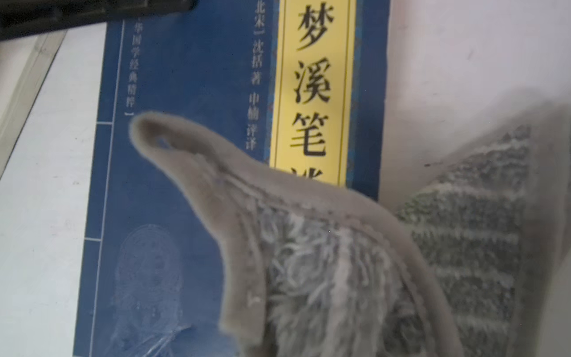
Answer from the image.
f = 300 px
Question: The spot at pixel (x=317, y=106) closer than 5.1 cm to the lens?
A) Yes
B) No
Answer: B) No

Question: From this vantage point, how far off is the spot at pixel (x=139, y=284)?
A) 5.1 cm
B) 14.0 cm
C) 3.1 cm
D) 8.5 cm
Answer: B) 14.0 cm

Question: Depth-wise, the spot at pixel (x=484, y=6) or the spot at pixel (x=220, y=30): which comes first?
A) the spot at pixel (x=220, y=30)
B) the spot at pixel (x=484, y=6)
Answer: B) the spot at pixel (x=484, y=6)

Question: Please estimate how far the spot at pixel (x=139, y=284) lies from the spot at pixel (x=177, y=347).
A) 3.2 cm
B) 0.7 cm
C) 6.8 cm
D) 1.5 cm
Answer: A) 3.2 cm

